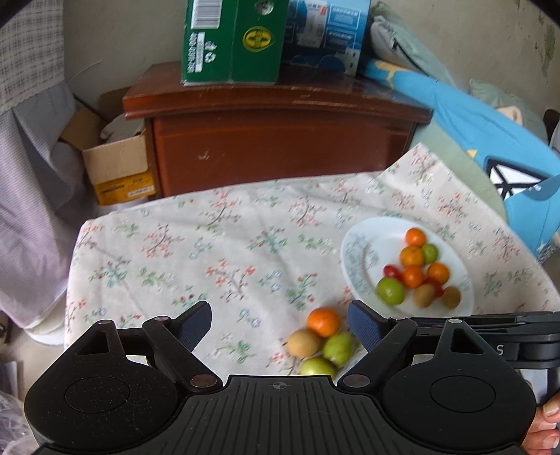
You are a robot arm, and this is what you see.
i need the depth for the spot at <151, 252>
29.4cm
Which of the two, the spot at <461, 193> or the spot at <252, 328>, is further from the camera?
the spot at <461, 193>
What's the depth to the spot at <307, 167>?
40.8cm
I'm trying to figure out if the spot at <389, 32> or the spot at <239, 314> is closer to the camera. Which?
the spot at <239, 314>
